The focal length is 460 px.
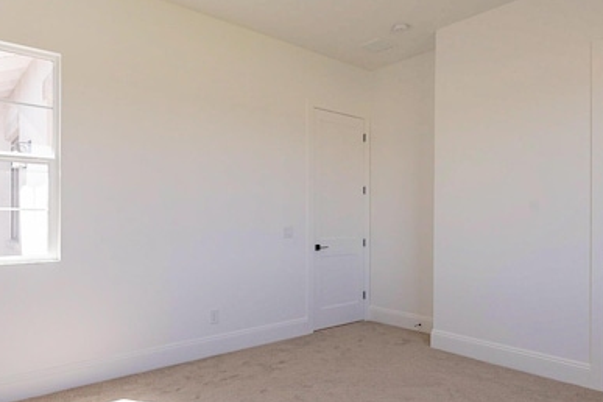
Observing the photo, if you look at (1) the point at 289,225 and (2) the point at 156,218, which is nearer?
(2) the point at 156,218

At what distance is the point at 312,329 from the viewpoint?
490 centimetres

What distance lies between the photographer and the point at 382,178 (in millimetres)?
5447

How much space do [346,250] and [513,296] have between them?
6.71 feet

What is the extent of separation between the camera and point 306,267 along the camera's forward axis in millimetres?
4886

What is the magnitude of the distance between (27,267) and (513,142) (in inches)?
152

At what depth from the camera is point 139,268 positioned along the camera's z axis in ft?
12.4

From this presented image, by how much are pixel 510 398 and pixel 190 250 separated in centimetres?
281

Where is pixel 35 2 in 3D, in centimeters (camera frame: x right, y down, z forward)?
(-186, -139, 337)

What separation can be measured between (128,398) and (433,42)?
13.9 feet

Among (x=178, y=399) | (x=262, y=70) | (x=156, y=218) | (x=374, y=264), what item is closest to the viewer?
(x=178, y=399)

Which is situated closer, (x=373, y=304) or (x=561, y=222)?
(x=561, y=222)

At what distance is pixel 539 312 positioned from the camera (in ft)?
11.7

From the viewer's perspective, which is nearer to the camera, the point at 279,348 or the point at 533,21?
the point at 533,21

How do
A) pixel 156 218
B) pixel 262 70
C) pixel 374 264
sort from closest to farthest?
pixel 156 218 < pixel 262 70 < pixel 374 264

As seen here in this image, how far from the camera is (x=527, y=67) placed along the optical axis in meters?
3.72

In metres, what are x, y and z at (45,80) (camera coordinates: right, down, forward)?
(-1.87, -0.88, 3.51)

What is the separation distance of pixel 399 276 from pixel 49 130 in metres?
3.73

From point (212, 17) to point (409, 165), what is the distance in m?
2.56

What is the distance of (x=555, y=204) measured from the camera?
350cm

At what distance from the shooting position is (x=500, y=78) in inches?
154

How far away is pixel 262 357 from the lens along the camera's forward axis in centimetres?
406

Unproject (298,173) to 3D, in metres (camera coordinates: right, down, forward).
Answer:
(-0.02, -0.28, 4.87)
